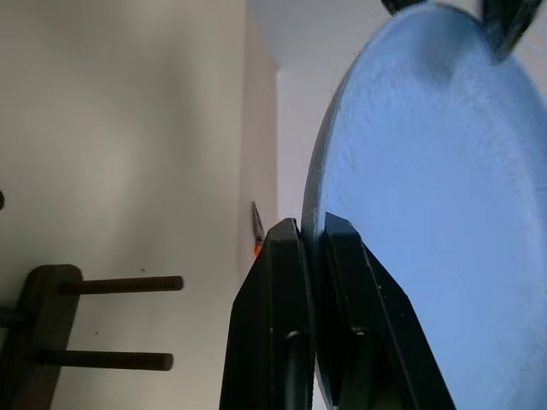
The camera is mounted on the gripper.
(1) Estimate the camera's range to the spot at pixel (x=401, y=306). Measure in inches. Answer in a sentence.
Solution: The spot at pixel (x=401, y=306) lies at roughly 2.6in from the camera.
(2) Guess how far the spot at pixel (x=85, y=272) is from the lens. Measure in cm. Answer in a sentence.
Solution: Measured from the camera, the spot at pixel (x=85, y=272) is 22.9cm away.
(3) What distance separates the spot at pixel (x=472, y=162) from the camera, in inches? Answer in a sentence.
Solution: Seen from the camera, the spot at pixel (x=472, y=162) lies at a depth of 6.7in.
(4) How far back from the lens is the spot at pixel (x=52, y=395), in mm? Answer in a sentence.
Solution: From the viewpoint of this photo, the spot at pixel (x=52, y=395) is 186mm away.
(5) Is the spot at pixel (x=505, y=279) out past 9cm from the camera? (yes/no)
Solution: Yes.
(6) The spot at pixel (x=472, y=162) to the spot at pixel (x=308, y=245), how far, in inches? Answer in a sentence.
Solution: The spot at pixel (x=472, y=162) and the spot at pixel (x=308, y=245) sit about 5.2in from each other.
